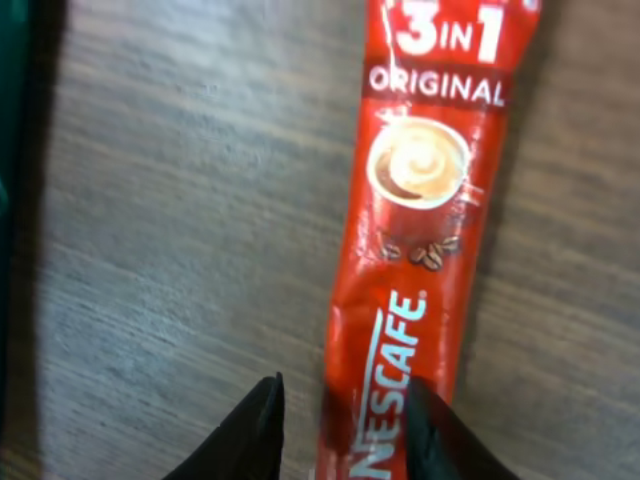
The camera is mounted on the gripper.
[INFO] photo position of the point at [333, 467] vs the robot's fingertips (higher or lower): lower
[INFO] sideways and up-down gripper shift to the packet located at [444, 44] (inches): right: 1, up: 3
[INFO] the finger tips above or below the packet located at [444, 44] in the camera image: below
